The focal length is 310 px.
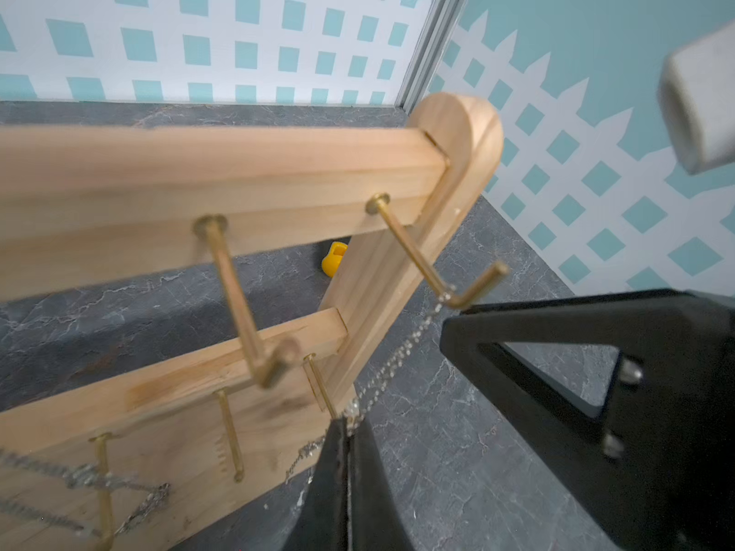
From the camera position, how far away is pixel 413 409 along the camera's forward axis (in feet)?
0.787

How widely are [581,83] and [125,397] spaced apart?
52.3 cm

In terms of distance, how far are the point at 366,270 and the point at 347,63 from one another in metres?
0.483

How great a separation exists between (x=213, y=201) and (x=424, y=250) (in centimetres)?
6.4

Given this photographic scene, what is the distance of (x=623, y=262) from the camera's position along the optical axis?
0.407 m

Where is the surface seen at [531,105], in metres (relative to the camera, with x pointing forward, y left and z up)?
(0.443, -0.229, 0.224)

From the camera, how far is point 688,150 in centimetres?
9.7

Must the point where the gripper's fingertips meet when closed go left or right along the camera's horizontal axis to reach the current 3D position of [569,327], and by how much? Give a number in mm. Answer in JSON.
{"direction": "right", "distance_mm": 67}

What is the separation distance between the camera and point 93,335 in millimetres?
189

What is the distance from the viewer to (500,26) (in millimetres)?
451

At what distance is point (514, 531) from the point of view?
21.7 centimetres

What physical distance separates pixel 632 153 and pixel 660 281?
5.64 inches

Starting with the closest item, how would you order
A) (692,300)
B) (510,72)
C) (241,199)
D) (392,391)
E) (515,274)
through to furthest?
1. (241,199)
2. (692,300)
3. (392,391)
4. (515,274)
5. (510,72)

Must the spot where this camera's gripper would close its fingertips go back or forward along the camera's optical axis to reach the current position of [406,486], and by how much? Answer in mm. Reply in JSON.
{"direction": "forward", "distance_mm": 111}

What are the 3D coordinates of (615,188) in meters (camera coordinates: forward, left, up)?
(0.392, -0.300, 0.100)

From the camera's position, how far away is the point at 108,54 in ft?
1.035

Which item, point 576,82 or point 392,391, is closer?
point 392,391

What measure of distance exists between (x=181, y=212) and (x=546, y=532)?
0.290 meters

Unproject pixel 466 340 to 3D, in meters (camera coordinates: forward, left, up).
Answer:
(0.126, -0.039, -0.024)

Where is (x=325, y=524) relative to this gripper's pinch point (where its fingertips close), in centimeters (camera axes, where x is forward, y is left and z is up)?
(-3.6, 0.2, 0.3)

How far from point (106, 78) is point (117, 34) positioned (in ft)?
0.158

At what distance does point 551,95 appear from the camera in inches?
16.58

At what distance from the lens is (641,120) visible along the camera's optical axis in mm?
359

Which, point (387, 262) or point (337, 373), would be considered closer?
point (387, 262)

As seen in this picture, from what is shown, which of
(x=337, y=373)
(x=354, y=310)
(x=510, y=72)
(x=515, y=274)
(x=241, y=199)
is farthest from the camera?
(x=510, y=72)

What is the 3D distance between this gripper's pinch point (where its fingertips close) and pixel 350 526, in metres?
0.028
